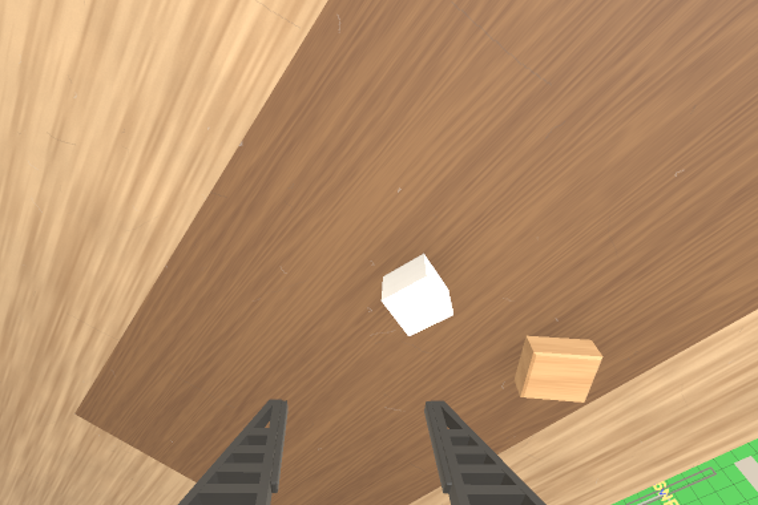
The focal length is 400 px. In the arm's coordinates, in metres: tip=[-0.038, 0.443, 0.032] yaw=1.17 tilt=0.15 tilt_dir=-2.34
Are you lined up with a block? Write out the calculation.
Block: at (416, 295)
Where the gripper would land: (373, 261)
Error right in the image ≈ 0.026 m
Error up in the image ≈ -0.004 m
Image right, in the arm's axes = (cos(yaw), sin(yaw)) = (cos(1.17), sin(1.17)) = (0.390, 0.921)
Image up, in the arm's axes = (-sin(yaw), cos(yaw)) = (-0.921, 0.390)
Move = error right * image right + error up * image up = 0.026 * (0.390, 0.921) + (-0.004) * (-0.921, 0.390) = (0.014, 0.022) m
New position = tip + move = (-0.038, 0.443) + (0.014, 0.022) = (-0.024, 0.465) m
Length of the move = sqrt(0.014^2 + 0.022^2) = 0.026 m
Lined up (within 0.02 m)? 0.026 >= 0.02, so no
